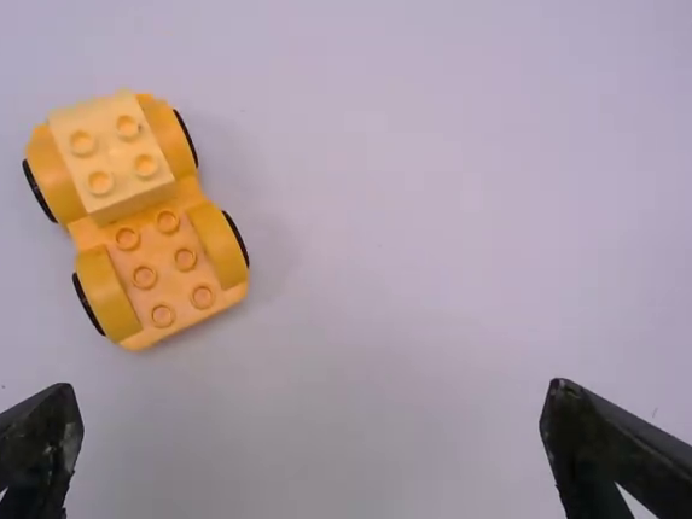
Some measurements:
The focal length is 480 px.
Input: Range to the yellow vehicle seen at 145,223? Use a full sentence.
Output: Along the camera's viewing axis, the yellow vehicle seen at 145,223 is 0.180 meters out.
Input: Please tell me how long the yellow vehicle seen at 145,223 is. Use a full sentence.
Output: The maximum extent of the yellow vehicle seen at 145,223 is roughly 0.089 meters.
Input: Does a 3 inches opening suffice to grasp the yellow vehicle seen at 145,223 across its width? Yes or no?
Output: Yes
